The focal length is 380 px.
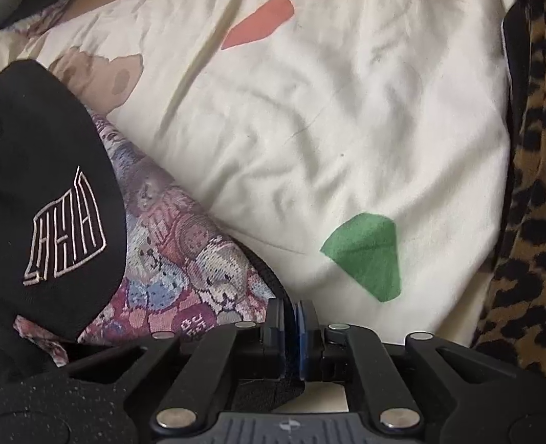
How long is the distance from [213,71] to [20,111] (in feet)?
0.722

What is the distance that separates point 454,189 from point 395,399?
0.567 ft

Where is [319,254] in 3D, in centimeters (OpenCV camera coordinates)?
(2.7, 1.9, 22.0)

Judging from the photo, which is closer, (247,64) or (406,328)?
(406,328)

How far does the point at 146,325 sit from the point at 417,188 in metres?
0.176

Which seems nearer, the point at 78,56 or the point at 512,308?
the point at 512,308

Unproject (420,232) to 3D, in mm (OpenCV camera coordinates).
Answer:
(83, 6, 203)

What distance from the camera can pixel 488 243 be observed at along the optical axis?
0.181 meters

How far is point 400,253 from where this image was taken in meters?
0.203

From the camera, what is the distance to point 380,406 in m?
0.058

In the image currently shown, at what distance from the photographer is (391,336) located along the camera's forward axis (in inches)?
7.40

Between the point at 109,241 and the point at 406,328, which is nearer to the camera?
the point at 406,328

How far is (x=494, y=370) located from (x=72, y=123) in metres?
0.345

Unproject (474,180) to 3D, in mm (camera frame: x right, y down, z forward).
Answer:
(116, -24, 198)

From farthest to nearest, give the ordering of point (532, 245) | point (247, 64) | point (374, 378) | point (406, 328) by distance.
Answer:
point (247, 64) → point (406, 328) → point (532, 245) → point (374, 378)

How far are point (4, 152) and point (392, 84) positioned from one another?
1.263 ft

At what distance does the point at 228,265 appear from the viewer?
189mm

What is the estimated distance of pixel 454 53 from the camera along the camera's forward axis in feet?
0.773

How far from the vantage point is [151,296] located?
208 millimetres

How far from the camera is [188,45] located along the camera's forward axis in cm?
34.3

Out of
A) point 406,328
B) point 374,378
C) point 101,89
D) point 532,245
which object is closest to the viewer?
point 374,378

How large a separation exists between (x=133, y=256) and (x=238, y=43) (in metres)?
0.213

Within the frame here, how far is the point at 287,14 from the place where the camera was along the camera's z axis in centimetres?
31.4
